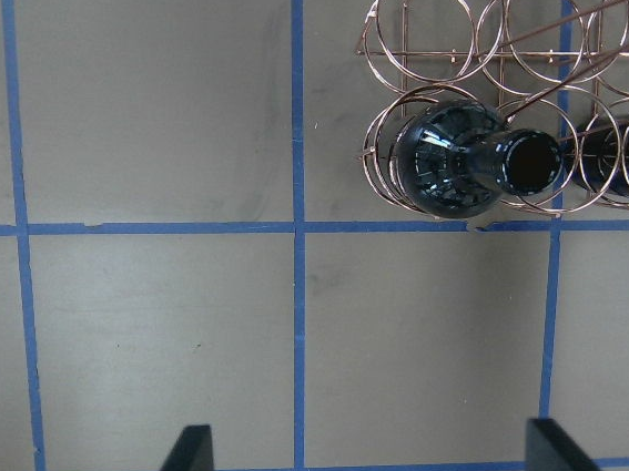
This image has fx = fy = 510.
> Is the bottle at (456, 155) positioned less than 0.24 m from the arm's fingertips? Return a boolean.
True
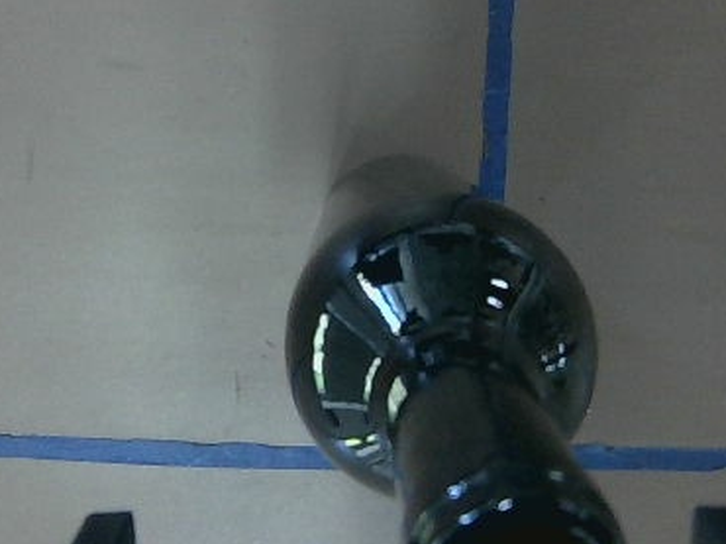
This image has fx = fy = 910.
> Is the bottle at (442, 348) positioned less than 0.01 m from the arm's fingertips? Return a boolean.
False
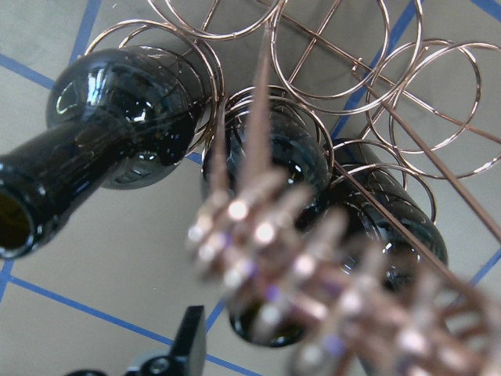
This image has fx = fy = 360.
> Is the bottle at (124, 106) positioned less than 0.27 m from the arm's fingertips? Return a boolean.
True
